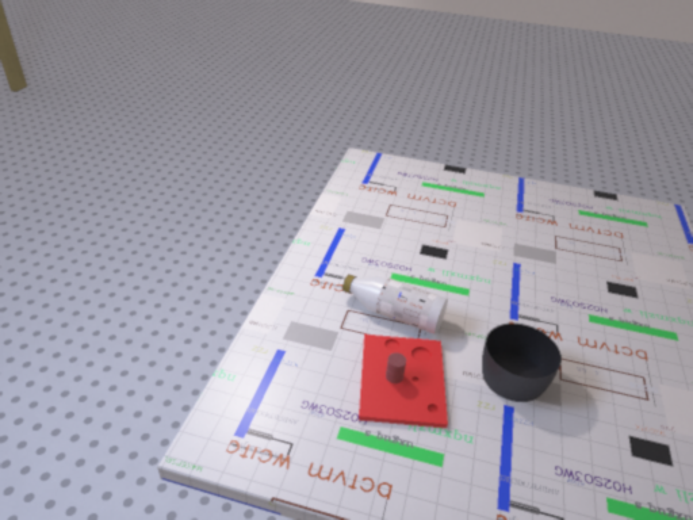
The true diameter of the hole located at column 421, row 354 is 3 centimetres.
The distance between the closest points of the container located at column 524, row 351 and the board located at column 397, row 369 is 5 centimetres.
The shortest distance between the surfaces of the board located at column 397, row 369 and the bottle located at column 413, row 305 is 1 centimetre.
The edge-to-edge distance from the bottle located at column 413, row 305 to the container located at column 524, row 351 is 7 centimetres.
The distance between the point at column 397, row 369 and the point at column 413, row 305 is 12 centimetres.
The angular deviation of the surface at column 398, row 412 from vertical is 89 degrees.
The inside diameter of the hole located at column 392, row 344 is 2 centimetres.
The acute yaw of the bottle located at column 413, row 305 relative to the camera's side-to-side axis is 26 degrees.
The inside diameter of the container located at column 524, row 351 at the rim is 10 centimetres.
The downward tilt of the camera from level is 38 degrees.
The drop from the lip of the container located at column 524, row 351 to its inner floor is 5 centimetres.
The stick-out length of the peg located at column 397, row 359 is 4 centimetres.
